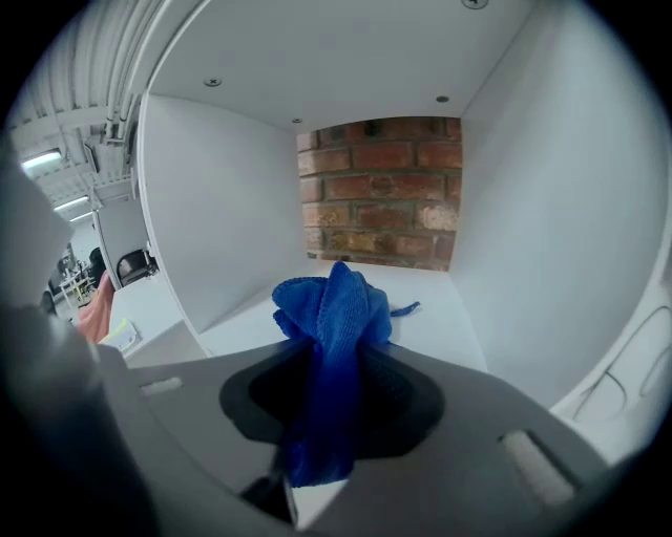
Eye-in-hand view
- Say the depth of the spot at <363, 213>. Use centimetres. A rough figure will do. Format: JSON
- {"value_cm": 32}
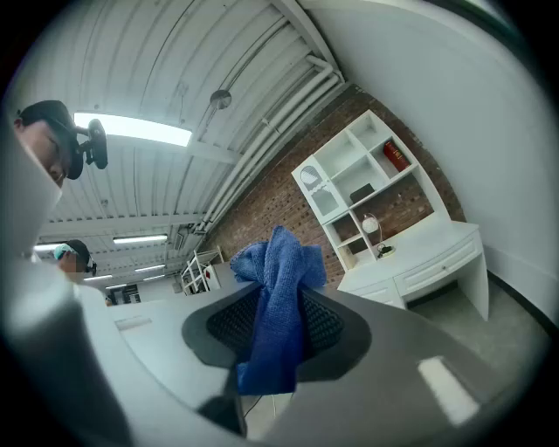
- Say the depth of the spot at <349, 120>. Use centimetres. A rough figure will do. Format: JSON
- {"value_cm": 123}
